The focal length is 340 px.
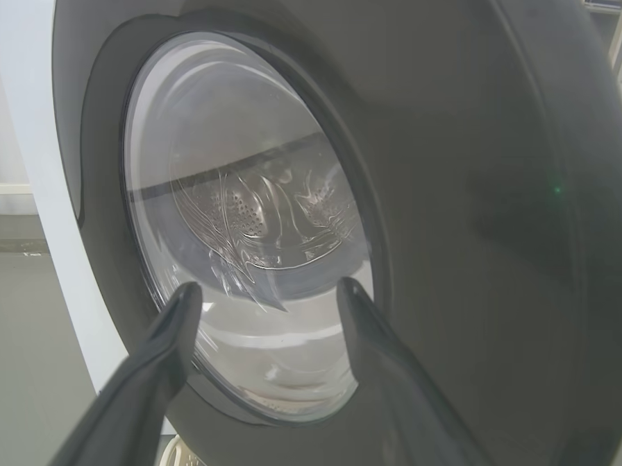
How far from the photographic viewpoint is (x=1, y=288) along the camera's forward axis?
97.1 centimetres

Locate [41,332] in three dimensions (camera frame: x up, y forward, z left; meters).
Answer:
(-0.260, 0.816, 0.694)

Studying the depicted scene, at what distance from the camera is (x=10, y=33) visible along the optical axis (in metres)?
0.308

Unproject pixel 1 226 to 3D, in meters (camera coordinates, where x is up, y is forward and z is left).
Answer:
(0.024, 1.168, 1.172)

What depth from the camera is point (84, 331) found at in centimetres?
47.4

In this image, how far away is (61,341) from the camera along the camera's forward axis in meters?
0.793

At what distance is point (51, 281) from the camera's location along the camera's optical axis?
1.010 m

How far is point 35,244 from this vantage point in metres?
1.142

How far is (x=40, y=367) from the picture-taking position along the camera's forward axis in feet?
2.340

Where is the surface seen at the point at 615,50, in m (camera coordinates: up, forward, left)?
(0.548, 1.055, -0.914)

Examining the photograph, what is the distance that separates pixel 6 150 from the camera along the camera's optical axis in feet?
3.462

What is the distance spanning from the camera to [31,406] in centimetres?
62.3
